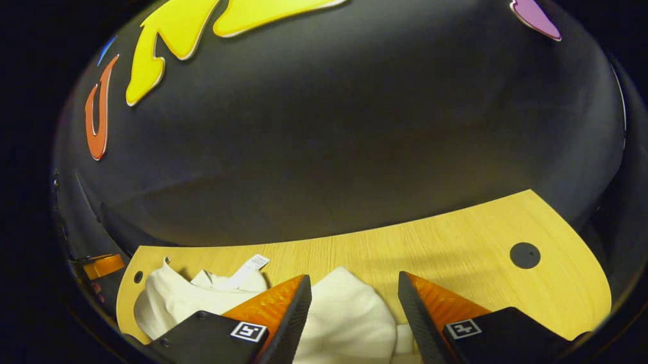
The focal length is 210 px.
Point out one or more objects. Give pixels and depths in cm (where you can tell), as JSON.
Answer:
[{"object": "tag", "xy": [252, 264], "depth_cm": 30.4}, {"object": "dark round cap", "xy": [524, 254]}]

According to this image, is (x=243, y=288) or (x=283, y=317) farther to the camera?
(x=243, y=288)

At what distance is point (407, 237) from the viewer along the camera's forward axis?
278mm

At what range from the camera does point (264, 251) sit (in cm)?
33.8

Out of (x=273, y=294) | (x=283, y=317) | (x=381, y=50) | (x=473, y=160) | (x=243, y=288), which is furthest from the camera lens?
(x=243, y=288)

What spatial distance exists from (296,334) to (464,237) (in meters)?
0.269

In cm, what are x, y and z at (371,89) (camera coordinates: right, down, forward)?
(4.5, -10.8, 18.5)

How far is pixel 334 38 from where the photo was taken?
15.3 centimetres

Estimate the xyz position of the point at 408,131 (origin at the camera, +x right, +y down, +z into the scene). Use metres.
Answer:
(0.093, -0.066, 0.210)

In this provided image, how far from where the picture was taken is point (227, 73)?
0.181m

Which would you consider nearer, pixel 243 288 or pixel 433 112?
pixel 433 112

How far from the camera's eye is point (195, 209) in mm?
323

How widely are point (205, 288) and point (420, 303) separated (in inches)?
13.66

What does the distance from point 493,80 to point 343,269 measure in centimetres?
34.0

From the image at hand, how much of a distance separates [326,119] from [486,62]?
0.683 ft

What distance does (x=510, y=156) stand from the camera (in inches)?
8.23

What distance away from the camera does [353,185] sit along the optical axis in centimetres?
26.5

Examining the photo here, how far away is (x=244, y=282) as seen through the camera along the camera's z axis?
0.873 feet
